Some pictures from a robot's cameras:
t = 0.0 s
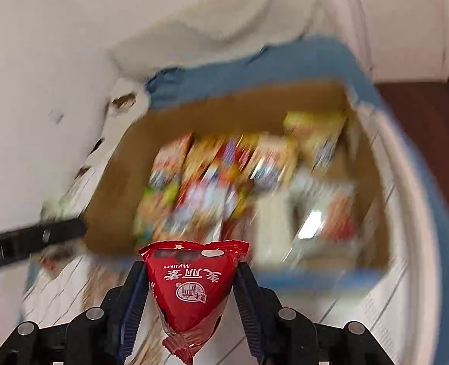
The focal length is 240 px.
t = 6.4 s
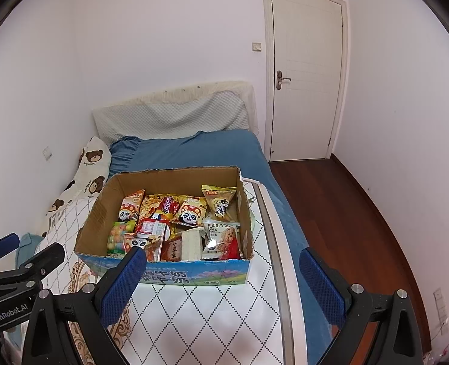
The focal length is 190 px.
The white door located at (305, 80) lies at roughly 1269 mm from the camera.
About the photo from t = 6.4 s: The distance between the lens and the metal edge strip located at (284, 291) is 297 mm.
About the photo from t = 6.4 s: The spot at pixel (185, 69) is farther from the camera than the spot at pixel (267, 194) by 695 mm.
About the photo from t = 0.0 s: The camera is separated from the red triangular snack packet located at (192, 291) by 98 mm.
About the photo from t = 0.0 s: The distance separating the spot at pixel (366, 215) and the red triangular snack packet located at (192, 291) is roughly 193 mm.
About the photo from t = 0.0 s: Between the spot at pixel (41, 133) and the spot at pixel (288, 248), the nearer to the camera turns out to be the spot at pixel (288, 248).
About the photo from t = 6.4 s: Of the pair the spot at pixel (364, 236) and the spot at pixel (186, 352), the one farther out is the spot at pixel (364, 236).
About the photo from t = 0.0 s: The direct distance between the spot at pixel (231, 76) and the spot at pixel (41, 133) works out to 1012 mm.
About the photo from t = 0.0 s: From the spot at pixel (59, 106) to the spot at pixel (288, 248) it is 1301 mm.
